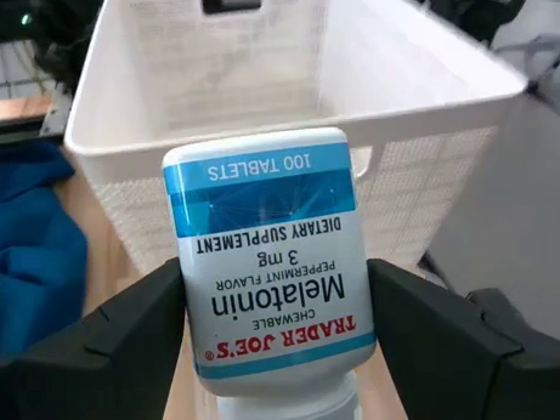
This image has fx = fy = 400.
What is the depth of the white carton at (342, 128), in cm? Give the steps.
Real size ~ 27.4 cm
Edge pixels: (67, 128), (496, 128)
Size in the image = 496 - 67 = 429 px
Distance = focal length * real size / size in the image = 400 * 27.4 / 429 = 25.5 cm
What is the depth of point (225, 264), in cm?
9.3
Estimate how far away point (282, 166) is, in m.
0.095
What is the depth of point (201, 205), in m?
0.093
